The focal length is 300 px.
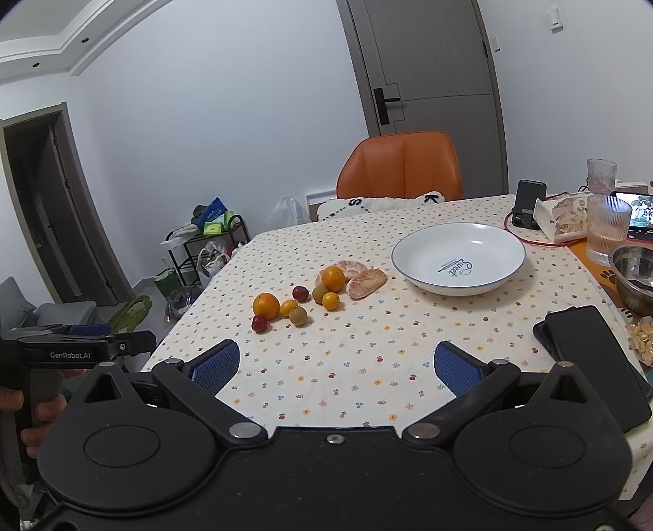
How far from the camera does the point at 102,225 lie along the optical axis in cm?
215.7

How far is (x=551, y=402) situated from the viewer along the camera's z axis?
57 mm

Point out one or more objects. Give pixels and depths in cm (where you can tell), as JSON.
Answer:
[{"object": "steel bowl", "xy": [637, 278]}, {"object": "black phone", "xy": [592, 351], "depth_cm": 21.4}, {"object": "empty white bowl", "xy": [457, 264], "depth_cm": 44.8}]

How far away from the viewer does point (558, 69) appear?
778mm

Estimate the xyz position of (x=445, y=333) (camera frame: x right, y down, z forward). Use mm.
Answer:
(129, 74, 336)

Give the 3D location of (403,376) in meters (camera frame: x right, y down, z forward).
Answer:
(0.070, 0.110, 0.298)

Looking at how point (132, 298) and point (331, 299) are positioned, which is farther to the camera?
point (132, 298)

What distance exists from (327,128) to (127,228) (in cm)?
201.0

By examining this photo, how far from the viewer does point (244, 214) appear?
2131 millimetres

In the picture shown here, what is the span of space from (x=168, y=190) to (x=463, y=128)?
7.137ft

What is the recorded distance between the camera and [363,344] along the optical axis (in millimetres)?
355

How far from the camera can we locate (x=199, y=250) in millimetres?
2175

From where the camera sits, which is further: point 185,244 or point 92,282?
point 92,282

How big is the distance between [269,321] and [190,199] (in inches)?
81.01

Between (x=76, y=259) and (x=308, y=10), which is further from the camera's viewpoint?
(x=76, y=259)

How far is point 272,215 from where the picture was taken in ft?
5.945

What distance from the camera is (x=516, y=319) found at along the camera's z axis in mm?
320

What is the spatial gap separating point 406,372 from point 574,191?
122.1cm
